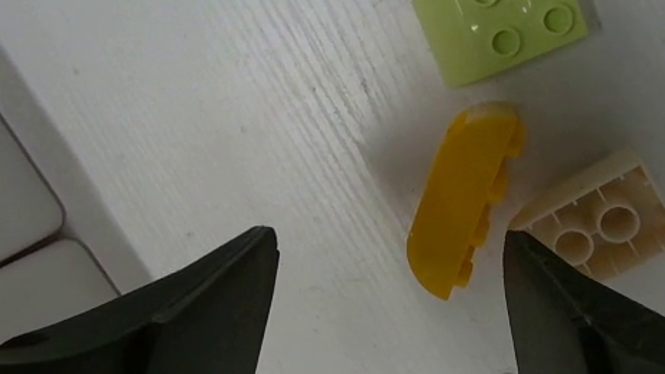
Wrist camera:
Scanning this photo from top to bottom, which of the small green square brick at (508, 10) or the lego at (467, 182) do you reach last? The lego.
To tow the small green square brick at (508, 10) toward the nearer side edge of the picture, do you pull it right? Yes.
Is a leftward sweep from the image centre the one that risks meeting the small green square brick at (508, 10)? No.
